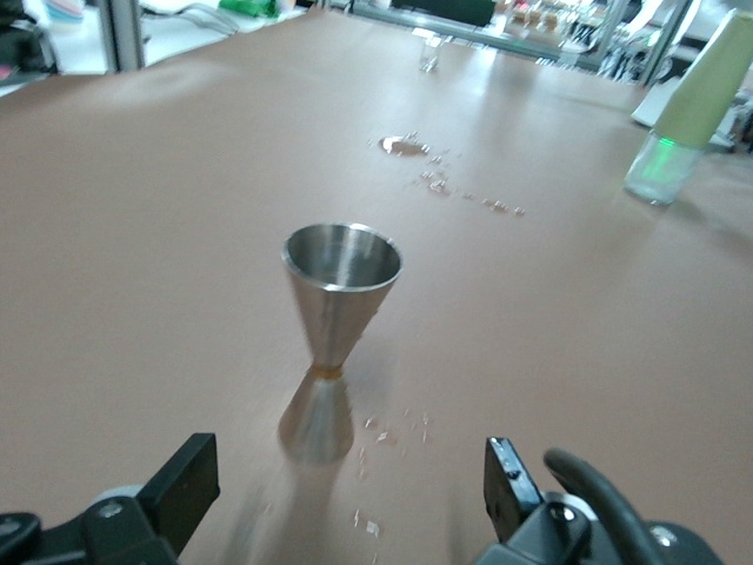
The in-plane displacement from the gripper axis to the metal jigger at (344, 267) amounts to 0.005 meters to the left and 0.067 meters up.
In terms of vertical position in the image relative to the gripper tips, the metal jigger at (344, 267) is further up.
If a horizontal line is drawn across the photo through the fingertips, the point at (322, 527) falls below it.
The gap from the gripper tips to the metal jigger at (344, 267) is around 0.080 meters.
